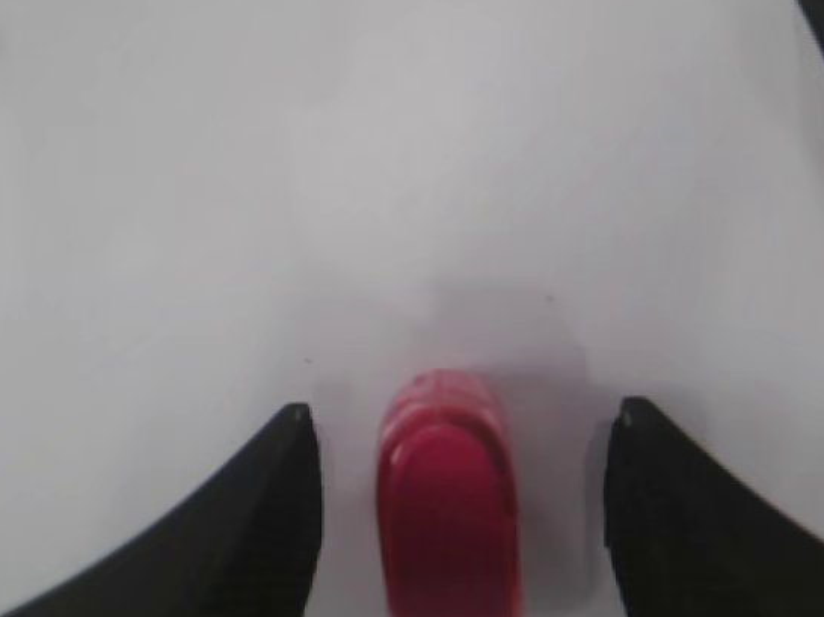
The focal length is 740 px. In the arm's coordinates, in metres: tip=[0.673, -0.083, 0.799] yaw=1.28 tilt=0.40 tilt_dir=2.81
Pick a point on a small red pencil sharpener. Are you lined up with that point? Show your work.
Small red pencil sharpener: pixel (445, 477)
Spot straight below the gripper: (460, 422)
Error right in the image ~ -0.002 m
Error up in the image ~ -0.003 m
Image right, in the arm's axes = (cos(yaw), sin(yaw)) = (cos(1.28), sin(1.28)) = (0.287, 0.958)
Image up, in the arm's axes = (-sin(yaw), cos(yaw)) = (-0.958, 0.287)
Move = error right * image right + error up * image up = -0.002 * (0.287, 0.958) + (-0.003) * (-0.958, 0.287) = (0.002, -0.003) m
Goal = tip + move = (0.673, -0.083) + (0.002, -0.003) = (0.675, -0.086) m
Length of the move = sqrt(0.002**2 + (-0.003)**2) = 0.004 m
Lined up (within 0.02 m)? 0.004 < 0.02, so yes
